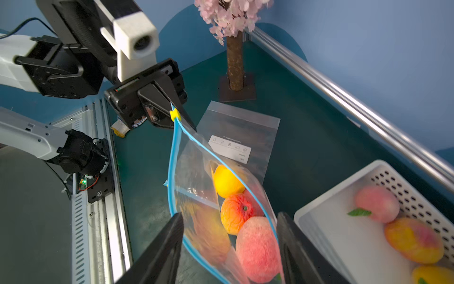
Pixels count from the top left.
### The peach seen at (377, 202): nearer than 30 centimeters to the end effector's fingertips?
no

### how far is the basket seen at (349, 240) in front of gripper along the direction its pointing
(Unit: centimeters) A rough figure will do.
16 centimeters

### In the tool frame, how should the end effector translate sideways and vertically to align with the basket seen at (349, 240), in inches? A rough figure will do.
11 inches to the right / 11 inches down

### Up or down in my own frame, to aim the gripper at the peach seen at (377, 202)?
down

